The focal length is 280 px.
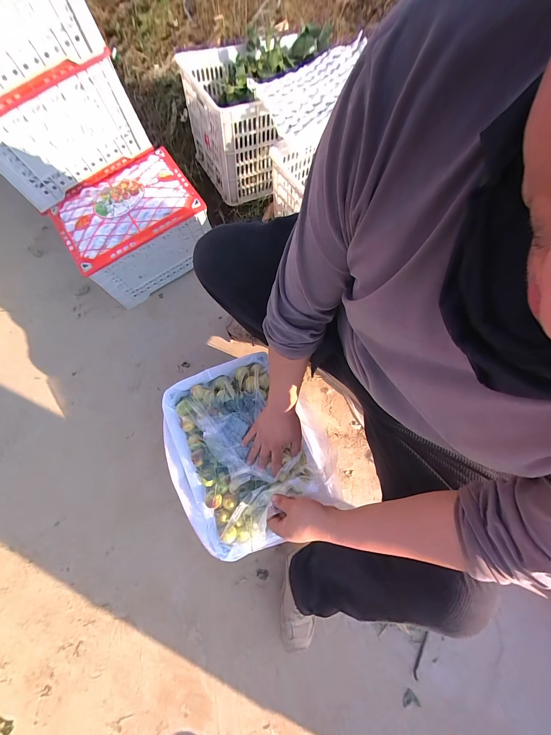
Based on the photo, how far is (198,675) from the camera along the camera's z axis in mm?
738

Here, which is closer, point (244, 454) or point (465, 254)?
point (465, 254)

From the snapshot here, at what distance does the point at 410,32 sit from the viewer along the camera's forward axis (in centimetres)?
17.0

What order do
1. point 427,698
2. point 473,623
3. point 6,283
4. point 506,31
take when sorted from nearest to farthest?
1. point 506,31
2. point 473,623
3. point 427,698
4. point 6,283

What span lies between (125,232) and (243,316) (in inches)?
19.19

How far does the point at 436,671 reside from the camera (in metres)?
0.727

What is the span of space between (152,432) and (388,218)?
89.1 cm

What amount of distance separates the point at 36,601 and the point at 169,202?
3.857 feet

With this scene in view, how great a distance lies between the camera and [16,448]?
0.868m

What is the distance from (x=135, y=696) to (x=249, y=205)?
145.8cm

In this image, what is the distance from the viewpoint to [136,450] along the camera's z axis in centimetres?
88.3

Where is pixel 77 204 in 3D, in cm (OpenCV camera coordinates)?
(-55.5, -45.6, 78.0)

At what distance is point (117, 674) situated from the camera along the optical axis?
73.7 centimetres

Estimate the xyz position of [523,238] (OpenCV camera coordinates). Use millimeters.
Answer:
(142, -74, 159)

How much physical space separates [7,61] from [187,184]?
1.279 ft

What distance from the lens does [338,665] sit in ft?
2.392

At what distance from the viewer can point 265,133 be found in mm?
802

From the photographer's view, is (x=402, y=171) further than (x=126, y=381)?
No

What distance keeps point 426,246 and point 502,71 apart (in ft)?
0.305

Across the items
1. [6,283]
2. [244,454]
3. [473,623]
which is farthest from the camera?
[6,283]

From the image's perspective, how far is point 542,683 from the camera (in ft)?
2.347

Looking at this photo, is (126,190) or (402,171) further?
(126,190)

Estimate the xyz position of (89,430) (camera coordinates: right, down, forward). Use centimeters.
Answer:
(-59.3, 20.1, 88.8)
